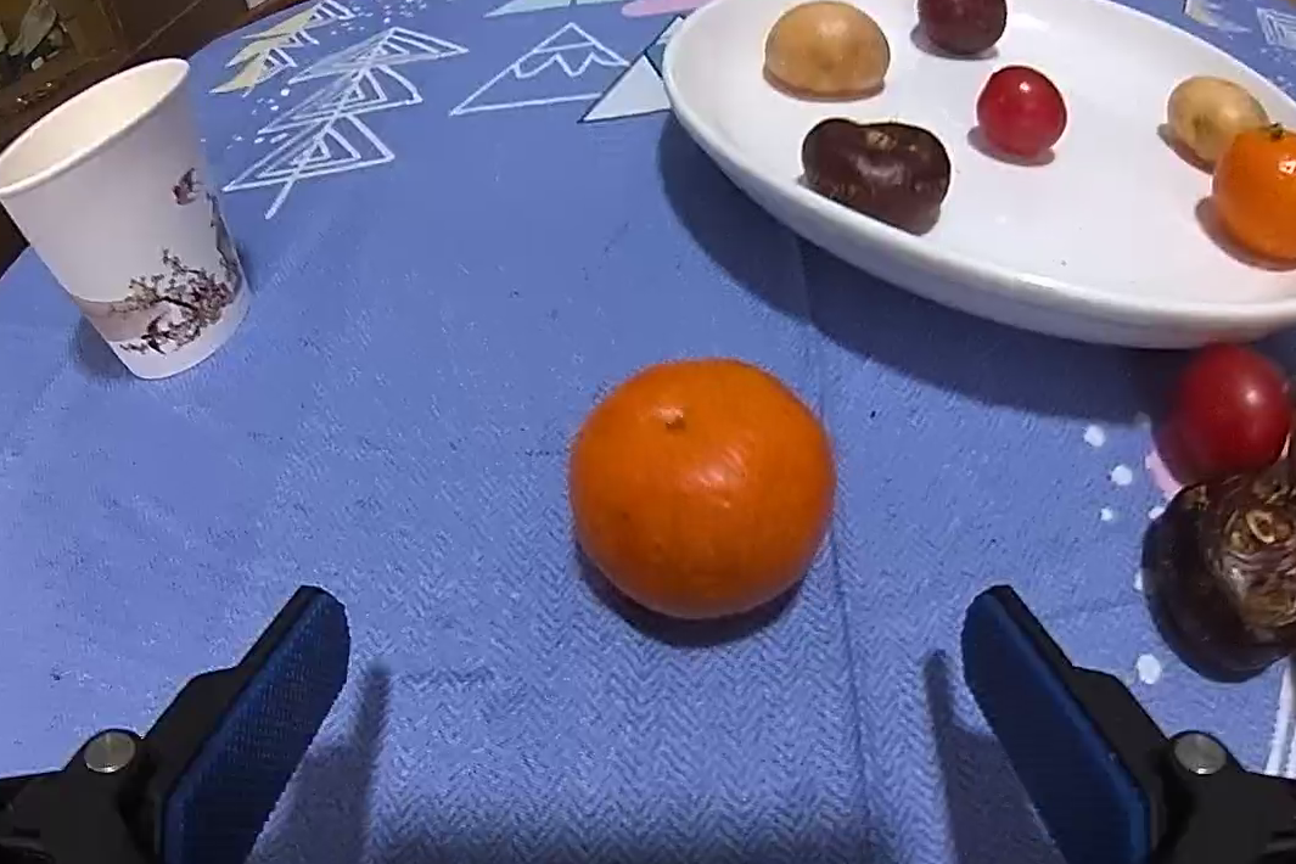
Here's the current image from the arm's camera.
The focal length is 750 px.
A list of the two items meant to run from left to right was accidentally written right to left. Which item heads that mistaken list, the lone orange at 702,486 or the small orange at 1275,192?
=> the small orange
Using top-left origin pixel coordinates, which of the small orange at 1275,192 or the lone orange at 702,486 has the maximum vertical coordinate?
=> the lone orange
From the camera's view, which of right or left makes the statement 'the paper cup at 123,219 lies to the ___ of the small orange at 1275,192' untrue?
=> right
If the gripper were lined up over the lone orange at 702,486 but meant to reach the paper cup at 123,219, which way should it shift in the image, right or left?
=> left
